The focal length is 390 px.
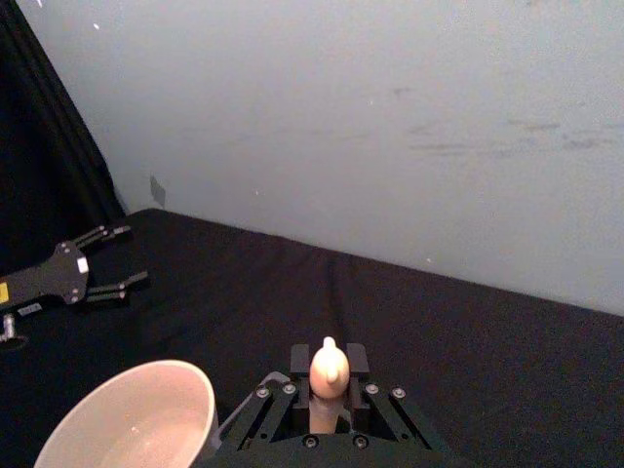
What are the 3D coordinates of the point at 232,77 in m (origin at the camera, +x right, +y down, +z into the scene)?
(-0.105, -0.213, 0.519)

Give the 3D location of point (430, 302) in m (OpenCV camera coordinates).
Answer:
(0.132, 0.075, 0.422)

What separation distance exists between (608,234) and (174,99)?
0.610m

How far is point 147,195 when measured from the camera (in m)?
0.882

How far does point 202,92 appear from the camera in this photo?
0.574m

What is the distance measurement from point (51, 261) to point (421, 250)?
41.0cm

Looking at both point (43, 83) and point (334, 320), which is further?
point (43, 83)

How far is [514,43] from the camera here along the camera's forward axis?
305 millimetres

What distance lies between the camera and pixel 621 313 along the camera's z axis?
0.361m

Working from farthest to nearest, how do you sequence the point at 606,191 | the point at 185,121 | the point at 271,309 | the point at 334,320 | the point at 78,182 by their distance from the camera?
the point at 78,182, the point at 185,121, the point at 271,309, the point at 334,320, the point at 606,191

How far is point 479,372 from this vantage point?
1.100ft

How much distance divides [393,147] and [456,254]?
144 mm

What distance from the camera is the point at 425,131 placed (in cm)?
39.0

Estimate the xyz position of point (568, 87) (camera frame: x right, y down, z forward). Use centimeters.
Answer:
(20.3, -11.5, 29.8)

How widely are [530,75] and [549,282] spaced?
0.206 metres

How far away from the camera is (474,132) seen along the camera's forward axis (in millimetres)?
361

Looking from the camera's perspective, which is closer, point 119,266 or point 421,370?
point 421,370

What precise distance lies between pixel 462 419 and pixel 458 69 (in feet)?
0.976

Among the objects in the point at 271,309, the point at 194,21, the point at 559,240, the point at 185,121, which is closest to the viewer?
the point at 559,240

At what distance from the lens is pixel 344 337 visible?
1.331 ft

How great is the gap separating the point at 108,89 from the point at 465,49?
0.680 m

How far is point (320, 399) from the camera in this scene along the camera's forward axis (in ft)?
0.483
